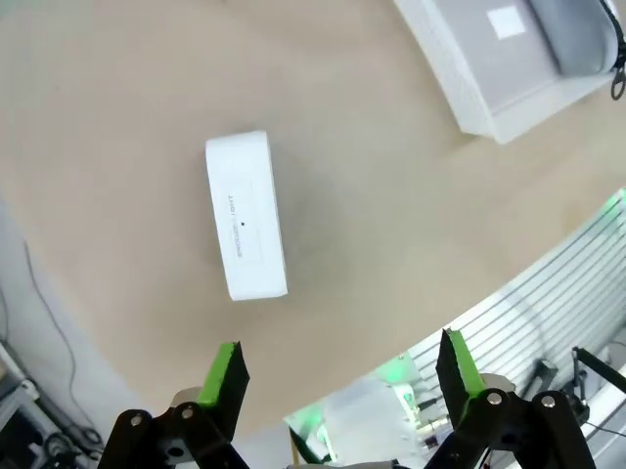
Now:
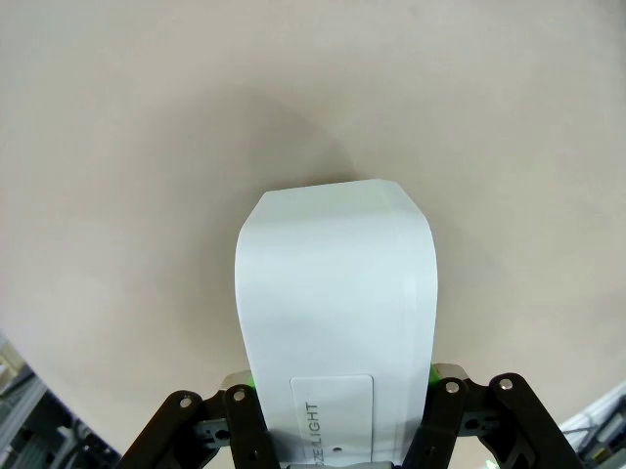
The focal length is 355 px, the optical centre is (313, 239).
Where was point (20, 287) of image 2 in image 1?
[59, 219]
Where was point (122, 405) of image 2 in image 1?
[115, 303]
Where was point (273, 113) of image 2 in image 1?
[213, 118]
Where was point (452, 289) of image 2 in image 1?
[307, 206]
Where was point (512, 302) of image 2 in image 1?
[348, 216]
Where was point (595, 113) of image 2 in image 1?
[386, 106]
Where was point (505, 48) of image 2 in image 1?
[324, 80]
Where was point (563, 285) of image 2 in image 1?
[385, 208]
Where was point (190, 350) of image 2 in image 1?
[165, 249]
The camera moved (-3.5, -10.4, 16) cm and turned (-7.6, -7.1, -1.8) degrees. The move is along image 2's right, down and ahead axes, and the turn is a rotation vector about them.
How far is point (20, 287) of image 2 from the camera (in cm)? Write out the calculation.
In image 1: (59, 219)
Lens distortion: too large to triangulate
Depth by eye ~ 17.6 cm
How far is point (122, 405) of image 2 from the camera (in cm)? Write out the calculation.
In image 1: (115, 303)
Lens distortion: too large to triangulate
Depth by eye ~ 21.1 cm
